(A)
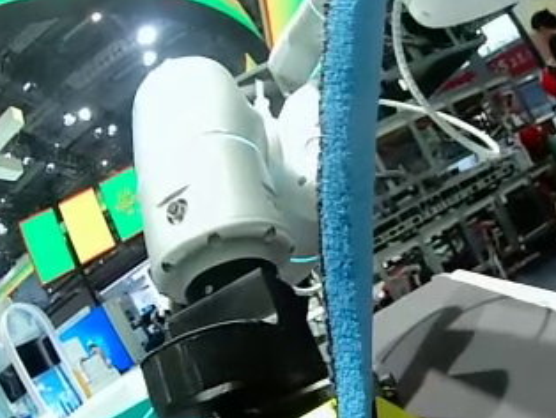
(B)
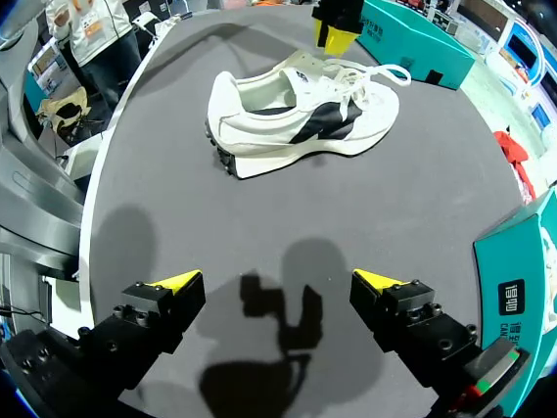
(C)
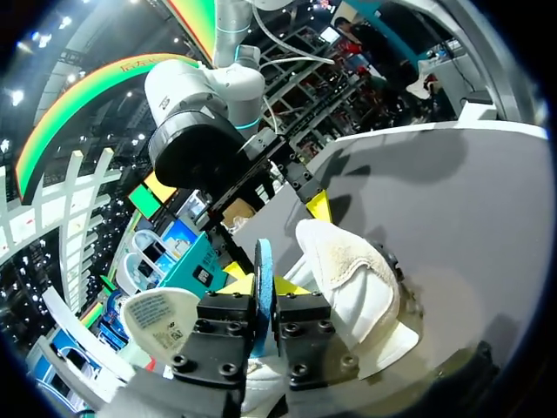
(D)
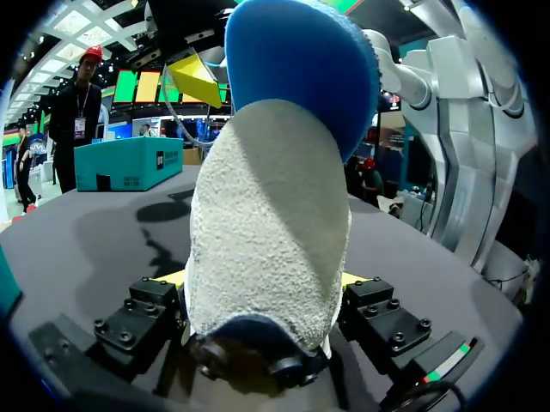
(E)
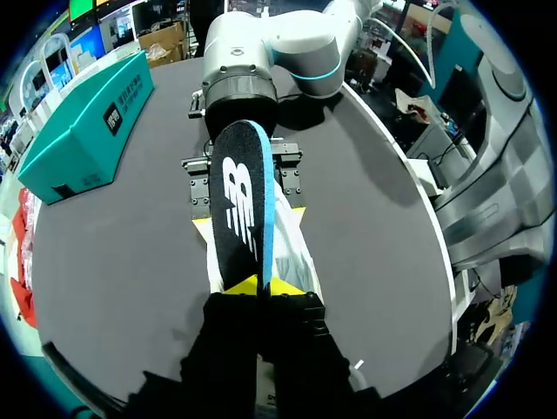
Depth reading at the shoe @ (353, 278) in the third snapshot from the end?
Approx. 0.08m.
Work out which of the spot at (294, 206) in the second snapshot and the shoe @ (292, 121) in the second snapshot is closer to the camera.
The shoe @ (292, 121) in the second snapshot.
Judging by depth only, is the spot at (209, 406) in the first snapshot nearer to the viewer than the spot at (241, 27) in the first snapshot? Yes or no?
Yes.
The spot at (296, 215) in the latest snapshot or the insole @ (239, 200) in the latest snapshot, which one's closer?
The insole @ (239, 200) in the latest snapshot.
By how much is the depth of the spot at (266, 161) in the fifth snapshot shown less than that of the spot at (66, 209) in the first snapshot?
6.15m.
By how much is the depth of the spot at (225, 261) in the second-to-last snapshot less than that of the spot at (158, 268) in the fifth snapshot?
0.15m.
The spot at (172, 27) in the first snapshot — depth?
Approx. 4.93m.
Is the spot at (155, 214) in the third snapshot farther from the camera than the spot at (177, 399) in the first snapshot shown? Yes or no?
Yes.
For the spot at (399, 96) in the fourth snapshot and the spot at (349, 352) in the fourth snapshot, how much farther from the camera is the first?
Approx. 0.32m.
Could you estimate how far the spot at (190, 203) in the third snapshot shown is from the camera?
Approx. 6.14m.
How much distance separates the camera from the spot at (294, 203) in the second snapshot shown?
Approx. 0.25m.
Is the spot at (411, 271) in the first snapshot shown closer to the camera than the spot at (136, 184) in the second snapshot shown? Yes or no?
No.
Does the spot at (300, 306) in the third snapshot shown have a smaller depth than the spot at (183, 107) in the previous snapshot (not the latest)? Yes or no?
Yes.
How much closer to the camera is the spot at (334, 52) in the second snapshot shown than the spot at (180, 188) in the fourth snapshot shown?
0.28m.
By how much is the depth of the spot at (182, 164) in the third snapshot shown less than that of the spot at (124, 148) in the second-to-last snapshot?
0.20m.
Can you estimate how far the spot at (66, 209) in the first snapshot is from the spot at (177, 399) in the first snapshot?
Approx. 7.29m.
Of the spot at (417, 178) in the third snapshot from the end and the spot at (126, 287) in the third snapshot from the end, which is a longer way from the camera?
The spot at (126, 287) in the third snapshot from the end.
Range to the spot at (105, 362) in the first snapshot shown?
Approx. 5.60m.
